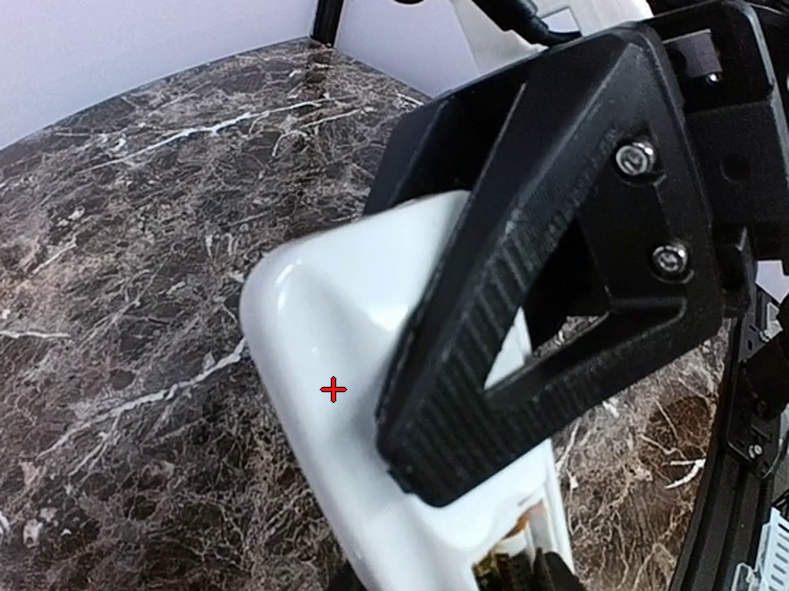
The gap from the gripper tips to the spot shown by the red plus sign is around 56 mm.
